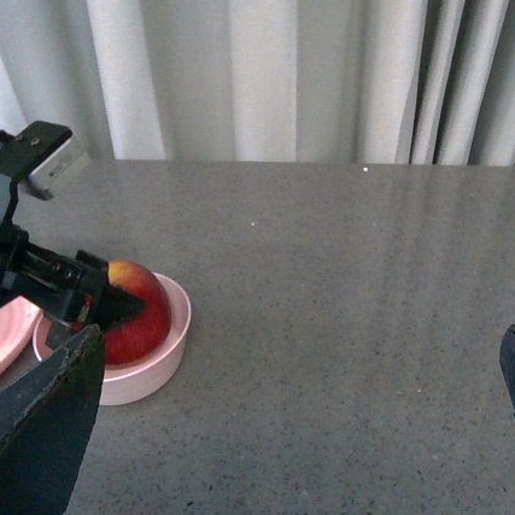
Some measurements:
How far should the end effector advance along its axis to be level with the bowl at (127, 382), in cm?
Around 16.4 cm to go.

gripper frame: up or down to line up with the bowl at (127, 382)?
Move down.

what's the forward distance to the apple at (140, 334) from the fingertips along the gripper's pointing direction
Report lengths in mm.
Still 193 mm.

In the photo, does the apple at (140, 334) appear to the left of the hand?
yes

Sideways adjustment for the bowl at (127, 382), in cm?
Looks like 10.5 cm left.

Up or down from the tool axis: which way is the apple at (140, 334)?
Shift down.

